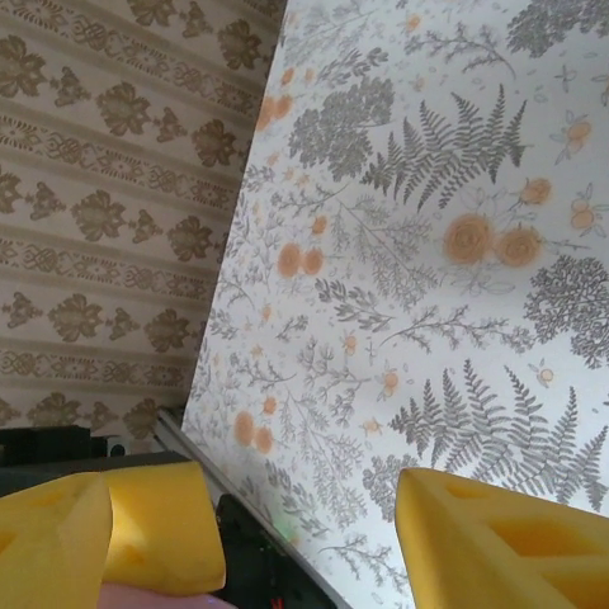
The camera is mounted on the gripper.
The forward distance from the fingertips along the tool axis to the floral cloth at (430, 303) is 11 in.
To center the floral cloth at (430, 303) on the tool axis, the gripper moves 6 in to the right and 4 in down.
